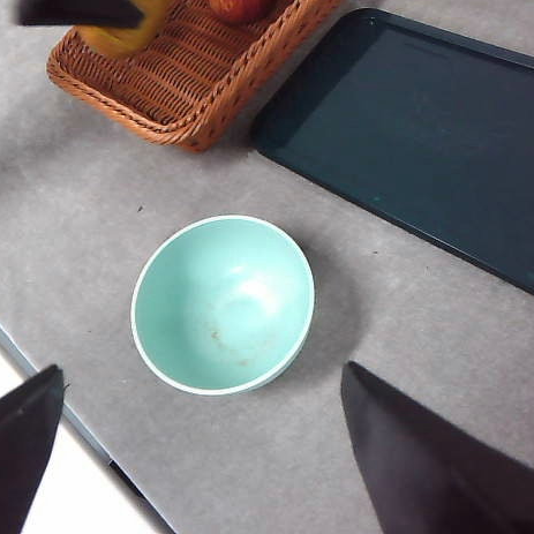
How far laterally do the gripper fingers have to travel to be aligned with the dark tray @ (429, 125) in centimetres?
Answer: Just about 16.9 cm right.
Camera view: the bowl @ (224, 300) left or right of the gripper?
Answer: The bowl @ (224, 300)? right.
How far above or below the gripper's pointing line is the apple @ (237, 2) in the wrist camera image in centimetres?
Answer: That's 11.2 cm up, gripper frame.
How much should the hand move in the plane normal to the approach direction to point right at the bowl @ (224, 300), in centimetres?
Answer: Move the gripper 1.6 cm right and 9.8 cm down.
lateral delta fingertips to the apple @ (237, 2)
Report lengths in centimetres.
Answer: That's 3.0 cm right.
